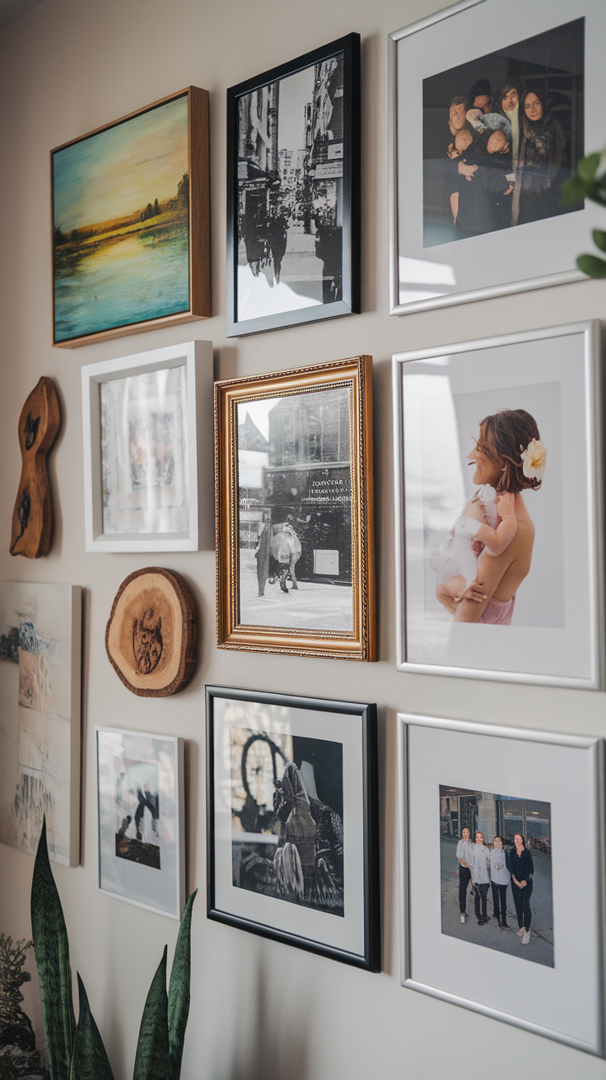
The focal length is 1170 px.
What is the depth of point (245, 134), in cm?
184.5
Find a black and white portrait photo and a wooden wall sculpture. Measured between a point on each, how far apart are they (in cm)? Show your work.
Black and white portrait photo: at (296, 511), depth: about 177.1 cm
Wooden wall sculpture: at (34, 472), depth: about 225.3 cm
Offset in the image plane: about 51.5 cm
Depth offset = 225.3 - 177.1 = 48.2 cm
Total distance = sqrt(offset in the image plane^2 + depth offset^2) = sqrt(51.5^2 + 48.2^2) = 70.5 cm
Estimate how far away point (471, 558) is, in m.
1.569
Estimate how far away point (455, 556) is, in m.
1.586
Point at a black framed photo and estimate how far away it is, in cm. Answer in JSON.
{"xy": [294, 191], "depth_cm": 177.0}
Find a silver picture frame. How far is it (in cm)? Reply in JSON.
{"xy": [567, 446], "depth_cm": 147.4}
